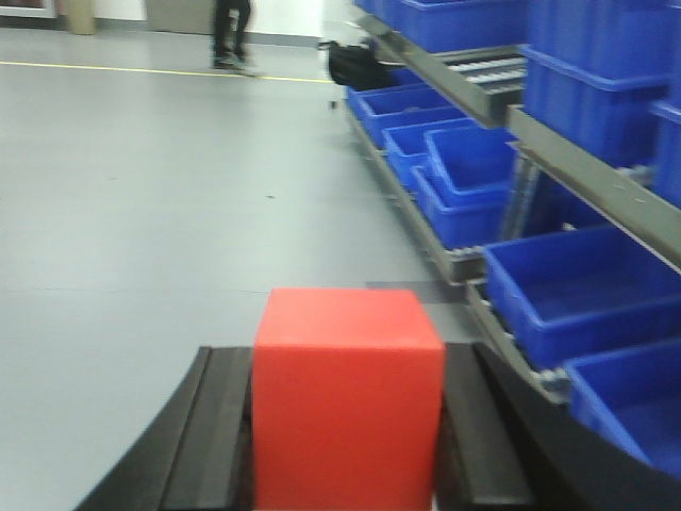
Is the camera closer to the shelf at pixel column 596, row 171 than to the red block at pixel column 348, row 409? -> no
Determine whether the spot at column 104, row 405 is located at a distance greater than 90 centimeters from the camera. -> yes
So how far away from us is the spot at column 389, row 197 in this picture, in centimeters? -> 243.5 centimeters
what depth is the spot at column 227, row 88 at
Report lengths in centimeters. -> 374.7 centimeters
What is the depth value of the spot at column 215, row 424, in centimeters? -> 8.9 centimeters
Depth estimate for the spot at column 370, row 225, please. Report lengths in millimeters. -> 2215 millimeters
